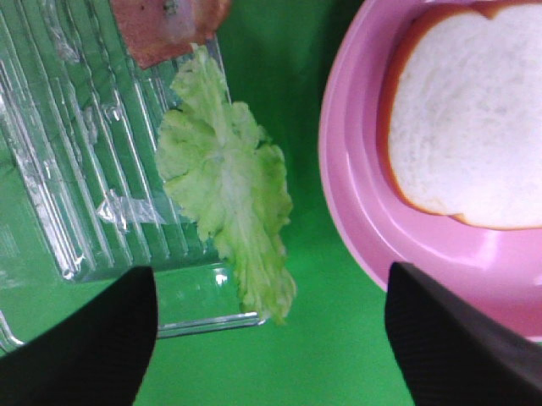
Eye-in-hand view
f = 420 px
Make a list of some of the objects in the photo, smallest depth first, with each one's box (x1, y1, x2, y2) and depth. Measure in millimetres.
1. white bread slice: [378, 2, 542, 229], 183 mm
2. pink ham slice: [111, 0, 230, 69], 193 mm
3. green lettuce leaf: [156, 47, 296, 323], 199 mm
4. clear plastic tray: [0, 0, 262, 337], 213 mm
5. pink plate: [319, 0, 542, 340], 224 mm

